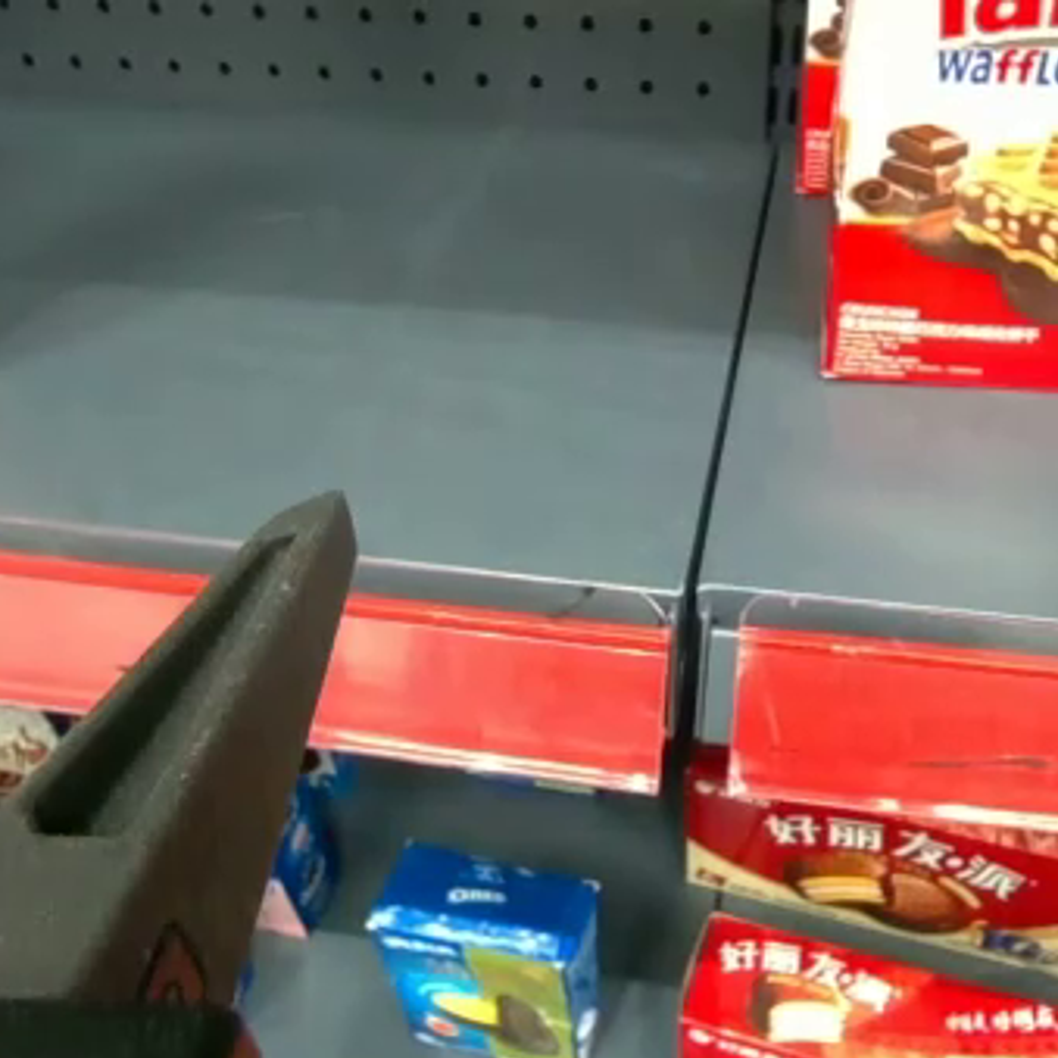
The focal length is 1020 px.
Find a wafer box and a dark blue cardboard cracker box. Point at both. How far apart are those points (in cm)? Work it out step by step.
Wafer box: at (1047, 123), depth ≈ 25.8 cm
Dark blue cardboard cracker box: at (485, 925), depth ≈ 48.9 cm
Difference across the image ≈ 34.4 cm
Depth difference = 48.9 − 25.8 = 23.1 cm
Total distance = √(difference across the image² + depth difference²) = √(34.4² + 23.1²) = 41.4 cm
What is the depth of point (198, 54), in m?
0.471
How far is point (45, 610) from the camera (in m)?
0.258
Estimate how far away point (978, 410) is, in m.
0.303
